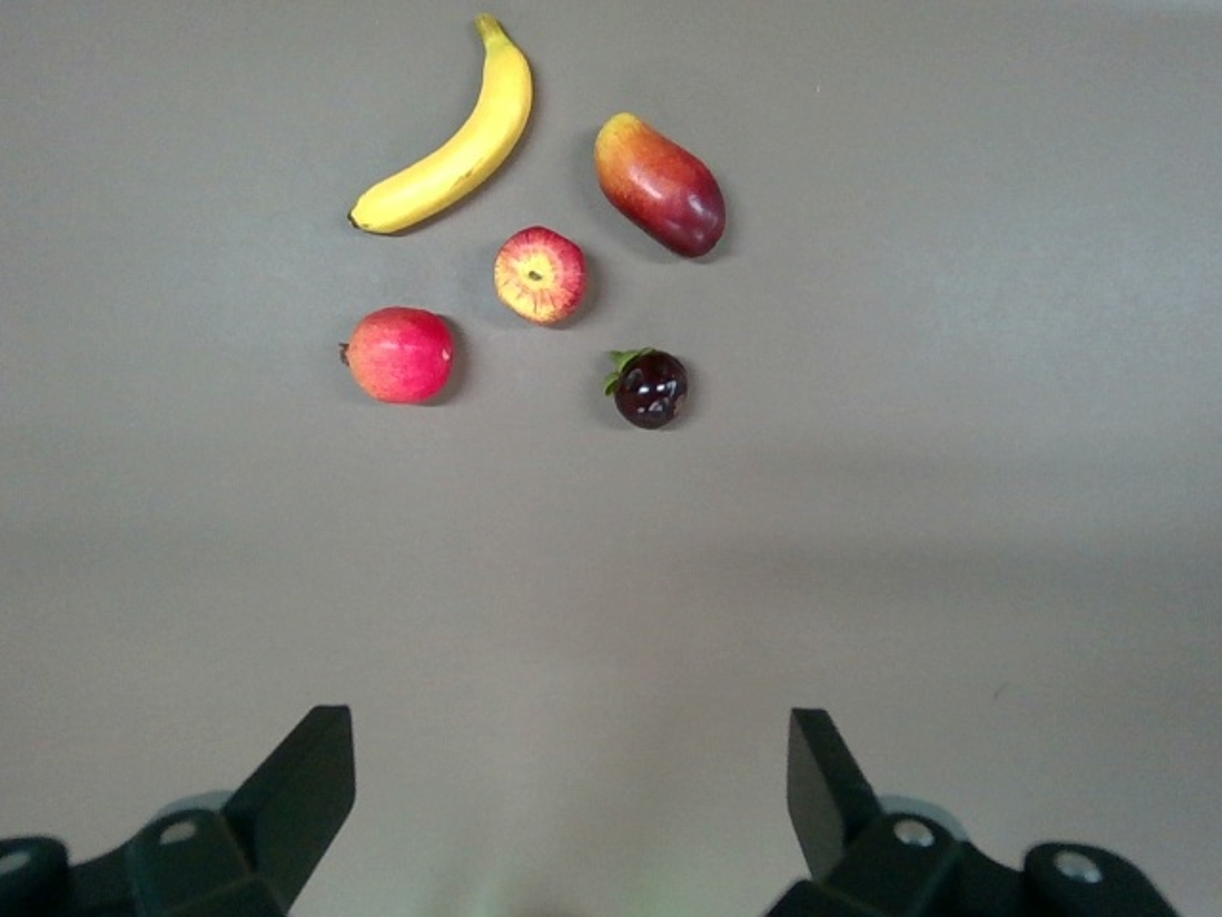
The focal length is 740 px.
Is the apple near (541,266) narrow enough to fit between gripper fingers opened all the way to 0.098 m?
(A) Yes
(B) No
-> A
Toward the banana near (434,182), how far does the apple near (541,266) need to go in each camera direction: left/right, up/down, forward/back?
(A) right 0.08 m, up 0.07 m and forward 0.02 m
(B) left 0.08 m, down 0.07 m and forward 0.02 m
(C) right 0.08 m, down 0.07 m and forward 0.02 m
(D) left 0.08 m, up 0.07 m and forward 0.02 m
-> D
